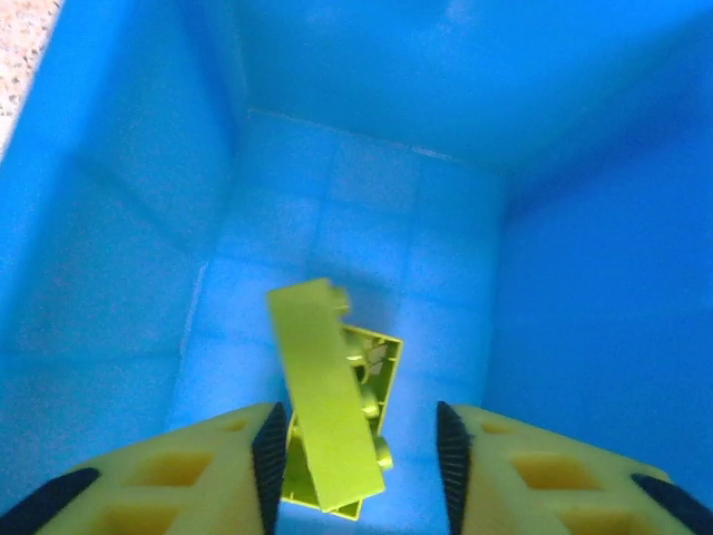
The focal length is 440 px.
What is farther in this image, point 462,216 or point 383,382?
point 462,216

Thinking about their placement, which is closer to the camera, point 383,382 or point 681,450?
point 681,450

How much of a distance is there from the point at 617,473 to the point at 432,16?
12.1cm

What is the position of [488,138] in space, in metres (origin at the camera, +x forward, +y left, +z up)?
(0.179, -0.055, 0.053)

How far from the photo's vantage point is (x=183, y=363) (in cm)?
16.9

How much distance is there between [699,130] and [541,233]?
6.9 centimetres

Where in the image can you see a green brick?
[325, 390]

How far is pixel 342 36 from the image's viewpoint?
138 mm

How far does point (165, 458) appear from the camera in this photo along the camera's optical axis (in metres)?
0.069

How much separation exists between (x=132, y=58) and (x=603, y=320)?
0.467ft

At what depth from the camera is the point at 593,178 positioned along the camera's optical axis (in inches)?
5.82

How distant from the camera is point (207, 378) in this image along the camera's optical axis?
17.1 cm

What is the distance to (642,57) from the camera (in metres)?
0.124

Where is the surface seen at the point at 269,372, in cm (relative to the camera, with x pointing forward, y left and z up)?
(17.5, 3.5, -4.3)

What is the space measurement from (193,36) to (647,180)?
0.132 m

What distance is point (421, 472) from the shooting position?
176 mm

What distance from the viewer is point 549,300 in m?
0.161

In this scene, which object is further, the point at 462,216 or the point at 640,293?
the point at 462,216
